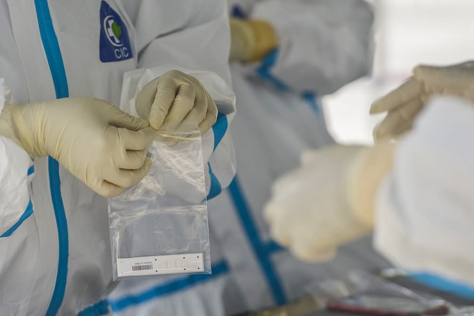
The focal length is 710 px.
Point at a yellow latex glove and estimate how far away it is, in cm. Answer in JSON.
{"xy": [327, 199], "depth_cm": 66.8}
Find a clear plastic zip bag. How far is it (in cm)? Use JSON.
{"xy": [163, 212], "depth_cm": 82.4}
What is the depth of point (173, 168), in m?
0.83
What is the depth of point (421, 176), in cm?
58.8
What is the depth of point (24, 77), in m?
0.81
